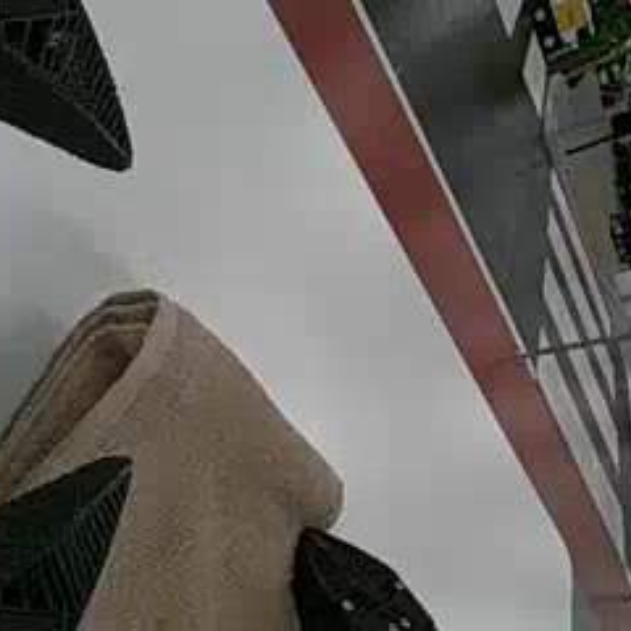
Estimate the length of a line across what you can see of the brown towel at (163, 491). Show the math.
Real span ≈ 15.4 cm
Edge pixels: (34, 388), (289, 592)
Span in the image = √((289 - 34)² + (592 - 388)²) = 327 px
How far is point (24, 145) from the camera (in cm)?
25.3
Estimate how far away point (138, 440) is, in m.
0.213
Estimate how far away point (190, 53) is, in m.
0.363
